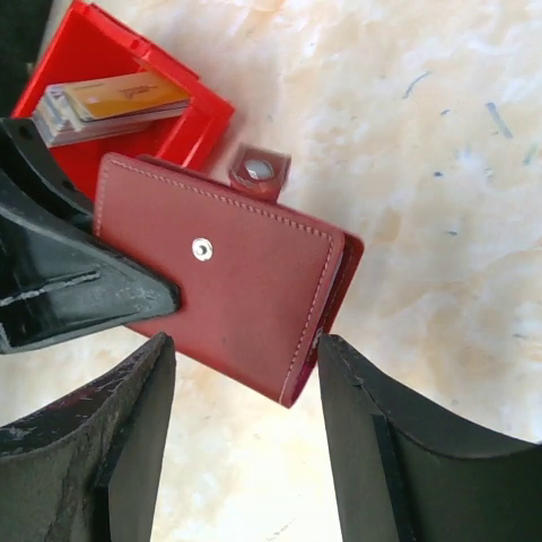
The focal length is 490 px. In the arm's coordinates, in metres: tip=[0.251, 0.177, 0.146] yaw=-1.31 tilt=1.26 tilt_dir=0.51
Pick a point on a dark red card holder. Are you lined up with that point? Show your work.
Dark red card holder: pixel (260, 262)
Going straight down, the gripper lands at: (411, 375)
Offset right in the picture: about -0.012 m
Offset up in the picture: about 0.034 m
Picture right, in the arm's axes = (cos(yaw), sin(yaw)) = (cos(-1.31), sin(-1.31)) = (0.258, -0.966)
Picture up, in the arm's axes = (-sin(yaw), cos(yaw)) = (0.966, 0.258)
Move = offset right * picture right + offset up * picture up = -0.012 * (0.258, -0.966) + 0.034 * (0.966, 0.258) = (0.030, 0.020) m
Target = tip + move = (0.251, 0.177) + (0.030, 0.020) = (0.281, 0.197) m
Distance to move = sqrt(0.030^2 + 0.020^2) = 0.036 m
Lined up (within 0.02 m)? 0.036 >= 0.02, so no
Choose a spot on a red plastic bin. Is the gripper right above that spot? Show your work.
Red plastic bin: pixel (97, 50)
Going straight down, the gripper lands at: (411, 375)
Offset right in the picture: about -0.218 m
Offset up in the picture: about 0.274 m
Picture right, in the arm's axes = (cos(yaw), sin(yaw)) = (cos(-1.31), sin(-1.31)) = (0.258, -0.966)
Picture up, in the arm's axes = (-sin(yaw), cos(yaw)) = (0.966, 0.258)
Move = offset right * picture right + offset up * picture up = -0.218 * (0.258, -0.966) + 0.274 * (0.966, 0.258) = (0.208, 0.281) m
Target = tip + move = (0.251, 0.177) + (0.208, 0.281) = (0.459, 0.458) m
Distance to move = sqrt(0.208^2 + 0.281^2) = 0.350 m
Lined up (within 0.02 m)? 0.350 >= 0.02, so no
